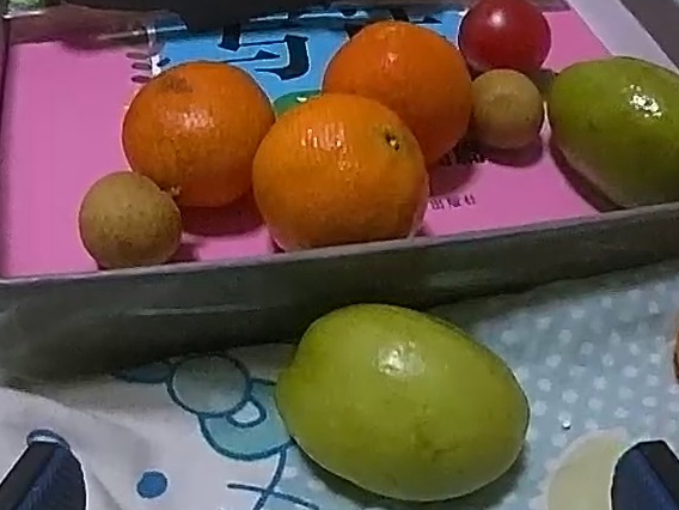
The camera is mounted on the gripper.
answer left or right: which way must the tray seen at (46, 82) move to be horizontally centred in the image? Answer: Right.
With respect to the image's vertical axis, is the tray seen at (46, 82) displaced down or up from the green fruit seen at (404, 406)? Answer: Up.
From the camera's view, compared with the mandarin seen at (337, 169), is the tray seen at (46, 82) right or left? Answer: Left.
When the tray seen at (46, 82) is moved over to the green fruit seen at (404, 406), does it end up farther from the camera or closer to it? Answer: Closer.
Taking the green fruit seen at (404, 406) as the starting point, is the mandarin up or down in the frame? Answer: Up.
